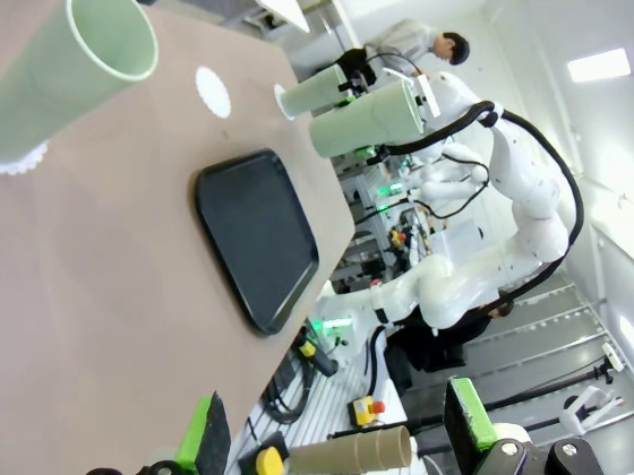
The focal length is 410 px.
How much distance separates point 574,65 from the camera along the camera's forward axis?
2819 mm

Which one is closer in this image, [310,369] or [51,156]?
[51,156]

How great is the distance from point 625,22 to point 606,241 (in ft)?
7.42

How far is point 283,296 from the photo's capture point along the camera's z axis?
67.7 centimetres

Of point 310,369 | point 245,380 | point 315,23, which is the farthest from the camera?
point 315,23

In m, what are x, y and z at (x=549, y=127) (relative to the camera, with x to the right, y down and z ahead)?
(2.675, -1.283, 4.113)

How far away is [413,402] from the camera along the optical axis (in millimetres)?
3957

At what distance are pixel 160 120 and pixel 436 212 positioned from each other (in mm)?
2241

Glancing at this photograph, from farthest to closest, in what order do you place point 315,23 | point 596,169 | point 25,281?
point 315,23
point 596,169
point 25,281

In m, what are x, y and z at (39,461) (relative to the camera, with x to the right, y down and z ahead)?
(-0.210, 0.169, 0.227)

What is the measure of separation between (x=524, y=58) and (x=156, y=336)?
4.98m

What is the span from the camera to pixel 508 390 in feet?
11.54

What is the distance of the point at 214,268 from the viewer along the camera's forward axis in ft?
1.74

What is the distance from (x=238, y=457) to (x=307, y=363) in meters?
0.36

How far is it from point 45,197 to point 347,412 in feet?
3.37

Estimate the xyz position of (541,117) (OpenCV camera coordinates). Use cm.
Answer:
(265.8, -144.0, 424.6)

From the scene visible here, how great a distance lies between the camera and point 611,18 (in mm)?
2144

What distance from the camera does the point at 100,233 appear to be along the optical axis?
0.37 meters

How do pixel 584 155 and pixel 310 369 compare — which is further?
pixel 584 155

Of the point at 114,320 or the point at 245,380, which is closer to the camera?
the point at 114,320

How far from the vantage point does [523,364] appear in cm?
372.8

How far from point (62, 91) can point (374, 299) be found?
960 mm

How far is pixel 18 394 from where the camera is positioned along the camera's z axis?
0.23 metres
